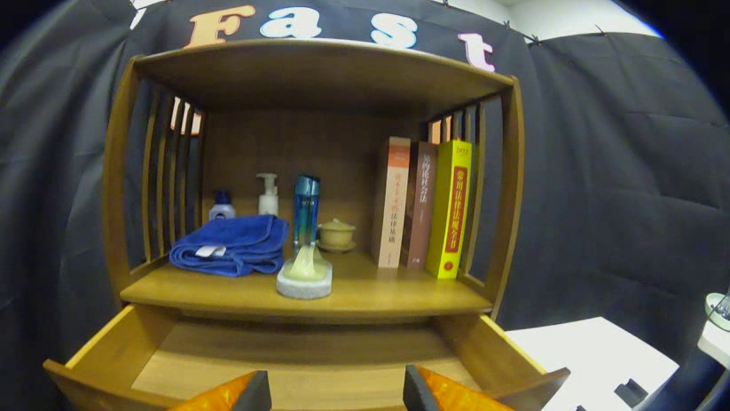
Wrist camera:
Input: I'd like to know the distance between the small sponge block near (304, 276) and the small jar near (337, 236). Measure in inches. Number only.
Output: 9.8
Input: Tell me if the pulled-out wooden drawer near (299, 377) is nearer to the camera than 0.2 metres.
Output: Nope
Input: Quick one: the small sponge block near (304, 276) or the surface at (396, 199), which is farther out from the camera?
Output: surface at (396, 199)
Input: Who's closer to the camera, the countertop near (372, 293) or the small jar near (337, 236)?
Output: countertop
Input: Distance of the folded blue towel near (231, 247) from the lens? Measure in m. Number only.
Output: 0.420
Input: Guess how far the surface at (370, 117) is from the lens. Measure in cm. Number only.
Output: 68.5
